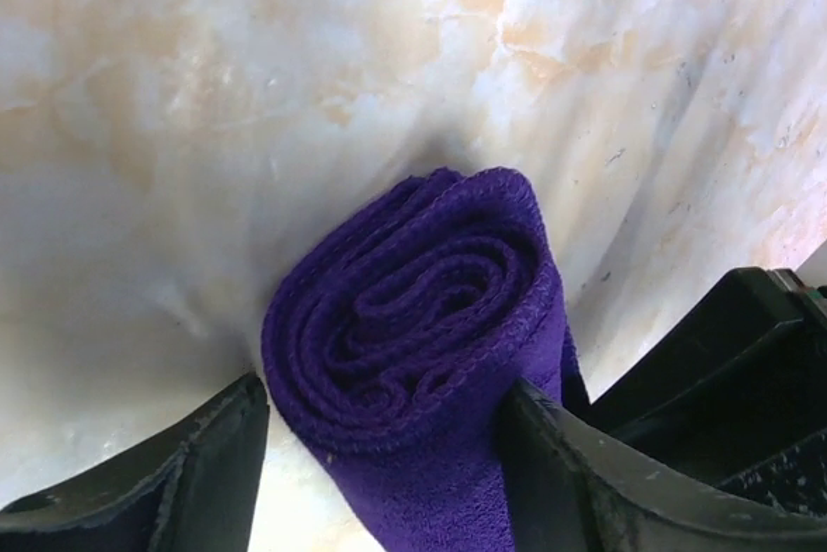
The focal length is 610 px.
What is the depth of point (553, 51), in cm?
16.2
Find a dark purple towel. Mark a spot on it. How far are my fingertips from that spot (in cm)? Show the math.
Where the fingertips would meet: at (378, 389), depth ≈ 14.9 cm
Dark purple towel: at (415, 316), depth ≈ 14.0 cm
Forward = object depth - fingertip depth = 14.0 - 14.9 = -0.9 cm
Right of the fingertips ≈ 0.8 cm
Down from the fingertips ≈ -1.8 cm
Straight-line distance = √(forward² + right² + down²) = √((-0.9)² + 0.8² + (-1.8)²) = 2.2 cm
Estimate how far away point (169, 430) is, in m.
0.104
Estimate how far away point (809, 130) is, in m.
0.298
